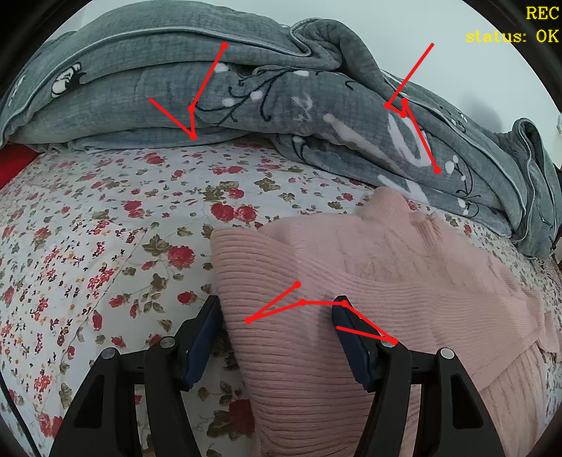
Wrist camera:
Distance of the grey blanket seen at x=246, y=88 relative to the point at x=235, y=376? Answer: 27.9cm
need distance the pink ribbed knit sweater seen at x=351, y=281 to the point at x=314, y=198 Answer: 11.3cm
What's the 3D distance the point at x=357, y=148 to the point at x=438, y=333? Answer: 23.2cm
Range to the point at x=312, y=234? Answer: 16.1cm
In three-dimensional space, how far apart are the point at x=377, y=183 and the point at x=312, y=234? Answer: 16.9cm
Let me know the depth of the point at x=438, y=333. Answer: 11.9cm
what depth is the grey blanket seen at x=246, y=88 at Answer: 20.8cm
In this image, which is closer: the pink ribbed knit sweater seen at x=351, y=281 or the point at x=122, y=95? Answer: the pink ribbed knit sweater seen at x=351, y=281
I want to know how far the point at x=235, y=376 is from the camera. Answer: 9.4cm
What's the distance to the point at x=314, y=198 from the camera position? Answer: 22.4cm
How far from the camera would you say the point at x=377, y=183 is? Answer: 26.5cm
